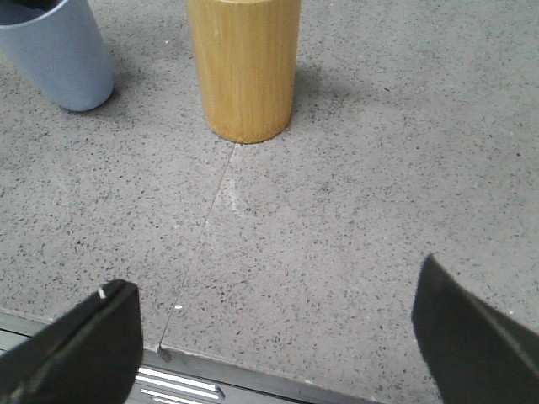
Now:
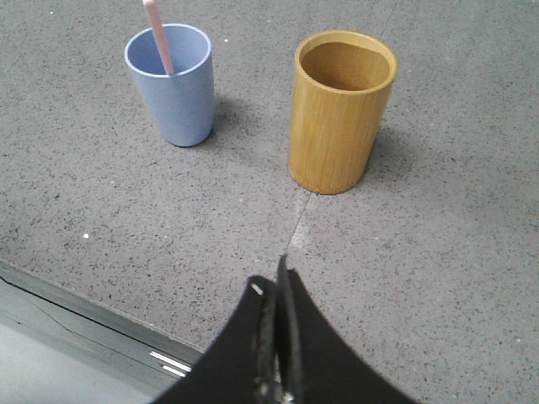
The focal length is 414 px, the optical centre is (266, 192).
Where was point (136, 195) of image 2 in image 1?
[23, 173]
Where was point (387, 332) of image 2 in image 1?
[333, 282]
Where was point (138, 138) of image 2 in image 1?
[24, 109]
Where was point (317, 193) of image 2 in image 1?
[241, 143]
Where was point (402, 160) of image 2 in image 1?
[333, 96]
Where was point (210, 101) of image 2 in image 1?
[96, 50]
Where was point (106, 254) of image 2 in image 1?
out of view
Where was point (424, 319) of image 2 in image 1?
[372, 261]
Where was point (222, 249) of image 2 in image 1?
[134, 220]
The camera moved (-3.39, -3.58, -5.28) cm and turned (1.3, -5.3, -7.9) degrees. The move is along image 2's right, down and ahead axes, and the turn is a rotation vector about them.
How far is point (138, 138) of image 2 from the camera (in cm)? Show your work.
Match in image 1: (24, 109)
Lens distortion: small
Corrected for the turn = (24, 109) rotated by (-1.3, 5.3, 7.9) degrees = (86, 94)
Disparity in x = 86 - 138 = -52 px
Pixels from centre = 86 - 266 = -180 px
Depth = (focal length · move right - pixels from centre · move ahead) / disparity = (414 · (-3.39) - (-180) · (-5.28)) / (-52) = (-1403.46 - 950.4) / (-52) = -2353.86 / (-52) = 45.3 cm
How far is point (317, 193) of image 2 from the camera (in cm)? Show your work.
Match in image 1: (241, 143)
Lens distortion: small
Corrected for the turn = (241, 143) rotated by (-1.3, 5.3, 7.9) degrees = (286, 152)
Disparity in y = 152 - 193 = -41 px
Pixels from centre = 152 - 192 = -40 px
Depth = (focal length · move down - pixels from centre · move ahead) / disparity = (414 · (-3.58) - (-40) · (-5.28)) / (-41) = (-1482.12 - 211.2) / (-41) = -1693.32 / (-41) = 41.3 cm
